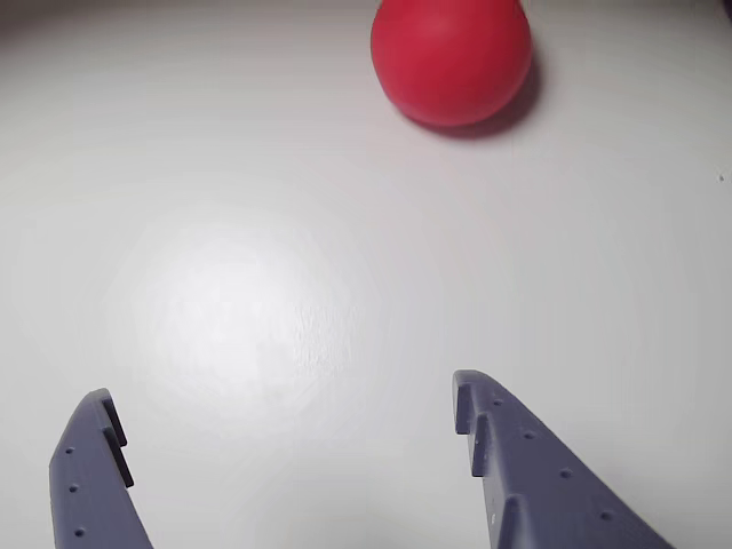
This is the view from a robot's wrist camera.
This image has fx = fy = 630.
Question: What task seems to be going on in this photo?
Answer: The open gripper seems to be about to pick up a round red object.

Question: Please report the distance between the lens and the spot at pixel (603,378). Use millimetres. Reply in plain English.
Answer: Estimated at 235 mm.

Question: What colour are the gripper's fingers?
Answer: Bluish grey

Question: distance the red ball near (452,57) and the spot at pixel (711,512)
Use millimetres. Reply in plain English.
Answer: About 210 mm apart.

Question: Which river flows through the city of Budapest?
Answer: The Danube

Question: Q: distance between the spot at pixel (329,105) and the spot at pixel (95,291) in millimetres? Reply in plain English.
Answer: Close to 134 mm.

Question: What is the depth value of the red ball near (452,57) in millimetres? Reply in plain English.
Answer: It's about 214 mm away.

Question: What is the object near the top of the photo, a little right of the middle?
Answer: It looks like a smooth red ball.

